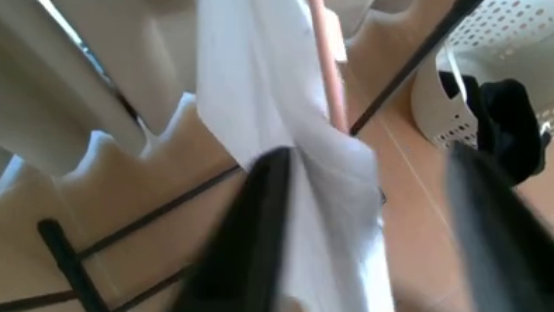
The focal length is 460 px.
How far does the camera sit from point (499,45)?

Close to 1.29 m.

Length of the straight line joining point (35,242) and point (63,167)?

That's roughly 0.21 m.

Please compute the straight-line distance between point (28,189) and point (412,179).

It comes to 1.01 m.

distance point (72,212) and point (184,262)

Straight line: 0.31 m.

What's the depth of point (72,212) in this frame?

I'd estimate 1.23 m.

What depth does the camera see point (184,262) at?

Maybe 1.20 m.

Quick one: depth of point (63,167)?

Approximately 1.16 m.

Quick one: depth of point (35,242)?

Point (35,242) sits about 1.20 m away.

